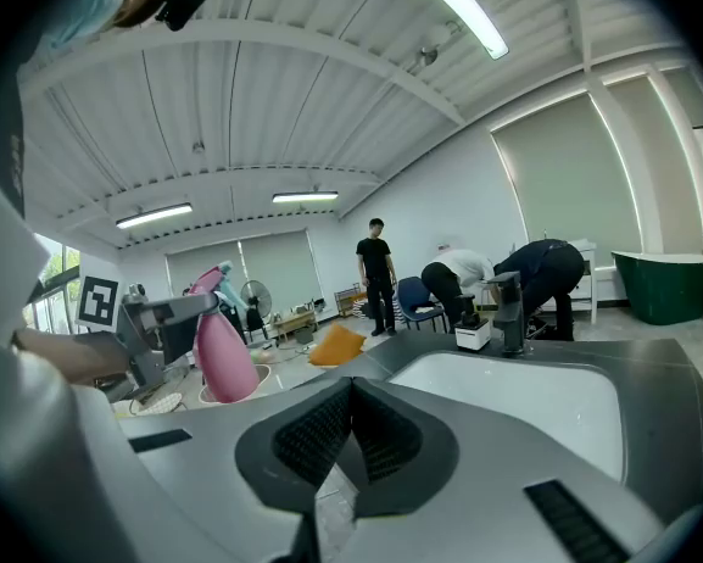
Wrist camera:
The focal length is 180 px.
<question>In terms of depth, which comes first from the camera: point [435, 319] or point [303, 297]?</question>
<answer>Should be point [435, 319].</answer>
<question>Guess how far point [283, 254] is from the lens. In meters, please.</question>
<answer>I'd say 4.40 meters.</answer>
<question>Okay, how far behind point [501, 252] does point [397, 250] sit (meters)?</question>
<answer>The gap is 1.57 meters.</answer>
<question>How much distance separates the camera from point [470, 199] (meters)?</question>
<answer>Roughly 2.34 meters.</answer>
